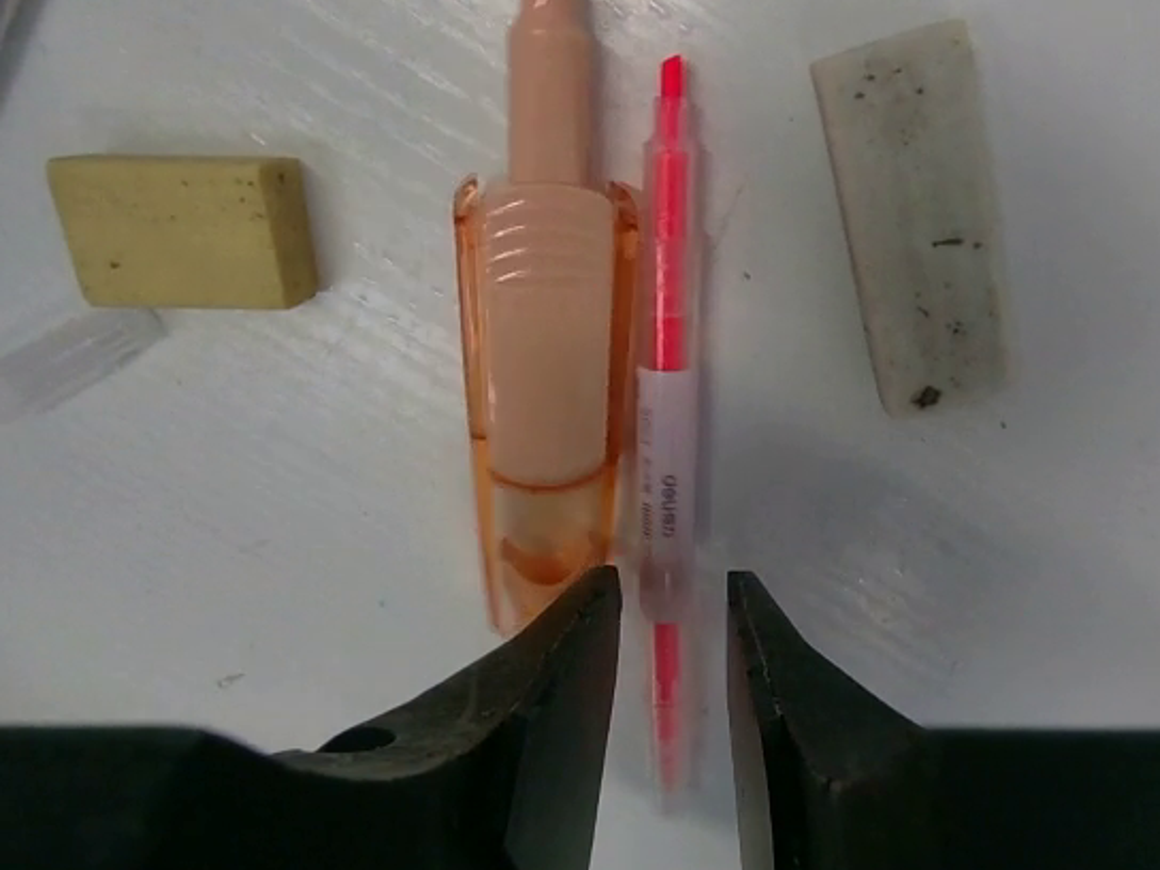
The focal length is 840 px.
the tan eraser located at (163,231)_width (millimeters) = 22
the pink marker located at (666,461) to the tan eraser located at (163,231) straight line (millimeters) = 84
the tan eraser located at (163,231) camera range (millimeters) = 123
